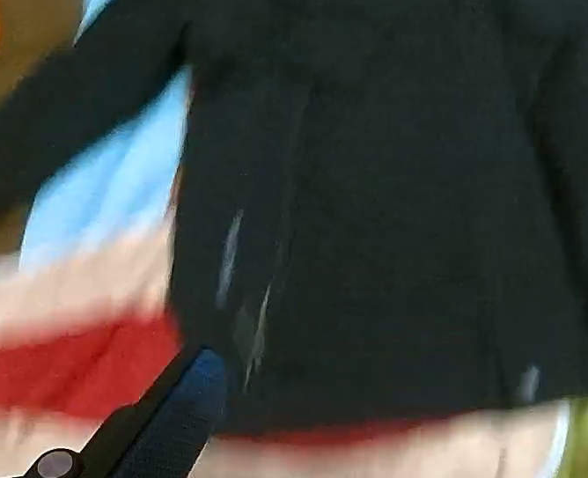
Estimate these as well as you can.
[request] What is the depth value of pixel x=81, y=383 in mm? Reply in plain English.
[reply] From where the picture was taken, pixel x=81, y=383 is about 474 mm away.
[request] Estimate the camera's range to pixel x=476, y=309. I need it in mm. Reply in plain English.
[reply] From the viewpoint of this photo, pixel x=476, y=309 is 351 mm away.
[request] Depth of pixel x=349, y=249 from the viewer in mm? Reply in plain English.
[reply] The z-distance from the camera to pixel x=349, y=249 is 382 mm.
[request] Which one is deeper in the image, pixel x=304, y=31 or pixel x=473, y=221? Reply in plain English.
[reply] Depth comparison of pixel x=473, y=221 and pixel x=304, y=31: the farther is pixel x=304, y=31.
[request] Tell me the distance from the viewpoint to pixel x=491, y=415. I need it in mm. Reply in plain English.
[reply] The camera is separated from pixel x=491, y=415 by 352 mm.
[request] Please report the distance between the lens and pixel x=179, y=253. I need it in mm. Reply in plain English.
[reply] In this image, the depth of pixel x=179, y=253 is roughly 426 mm.
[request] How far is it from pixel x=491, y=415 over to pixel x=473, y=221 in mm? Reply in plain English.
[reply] A straight line from pixel x=491, y=415 to pixel x=473, y=221 would be 143 mm long.
